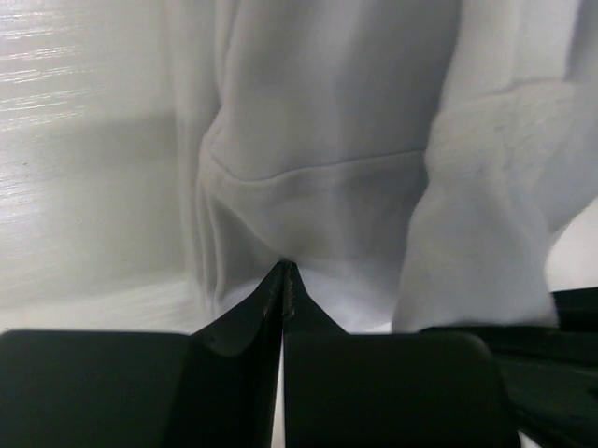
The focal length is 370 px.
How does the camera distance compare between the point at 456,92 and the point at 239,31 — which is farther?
the point at 456,92

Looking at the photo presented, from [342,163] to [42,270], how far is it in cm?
10.7

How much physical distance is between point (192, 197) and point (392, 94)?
0.253ft

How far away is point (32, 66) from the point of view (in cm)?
8.7

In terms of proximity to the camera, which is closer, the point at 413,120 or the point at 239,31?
the point at 239,31

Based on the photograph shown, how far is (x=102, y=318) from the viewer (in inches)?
5.49

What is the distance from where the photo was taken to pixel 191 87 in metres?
0.10

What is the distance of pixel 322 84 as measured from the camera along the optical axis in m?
0.12

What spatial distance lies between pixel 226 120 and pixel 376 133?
55 mm

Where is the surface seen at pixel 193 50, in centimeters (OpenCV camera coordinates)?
(-2.9, -4.7, 9.9)

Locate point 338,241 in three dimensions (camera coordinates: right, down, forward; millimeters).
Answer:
(16, 6, 149)

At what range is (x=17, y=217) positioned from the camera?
0.11 meters

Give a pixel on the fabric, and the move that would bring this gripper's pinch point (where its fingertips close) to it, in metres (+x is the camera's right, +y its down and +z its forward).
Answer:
(327, 168), offset (0.016, -0.037, -0.018)

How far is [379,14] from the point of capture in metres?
0.11

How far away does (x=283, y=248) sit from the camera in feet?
0.47

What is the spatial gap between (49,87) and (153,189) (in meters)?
0.04

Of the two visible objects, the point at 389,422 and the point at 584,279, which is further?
the point at 584,279

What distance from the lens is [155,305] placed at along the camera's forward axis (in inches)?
5.65
